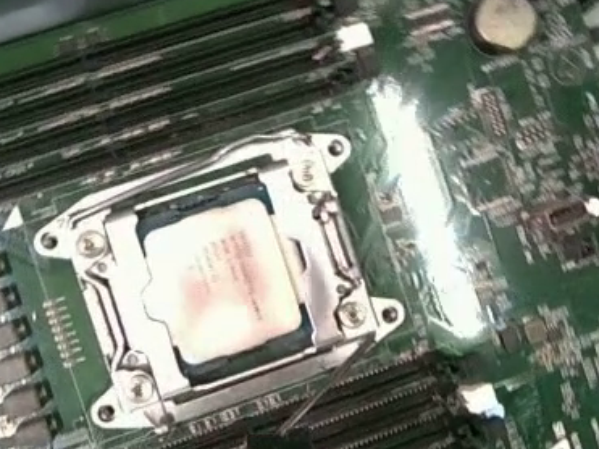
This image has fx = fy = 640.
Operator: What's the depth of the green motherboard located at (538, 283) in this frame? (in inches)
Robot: 8.6
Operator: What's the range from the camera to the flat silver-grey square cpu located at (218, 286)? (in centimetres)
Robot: 19.3
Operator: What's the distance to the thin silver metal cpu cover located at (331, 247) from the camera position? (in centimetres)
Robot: 20.1
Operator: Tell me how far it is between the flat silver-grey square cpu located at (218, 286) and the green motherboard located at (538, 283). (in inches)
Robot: 4.2
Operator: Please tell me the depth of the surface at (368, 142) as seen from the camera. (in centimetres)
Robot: 20.9
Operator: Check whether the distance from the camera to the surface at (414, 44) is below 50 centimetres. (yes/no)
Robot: yes
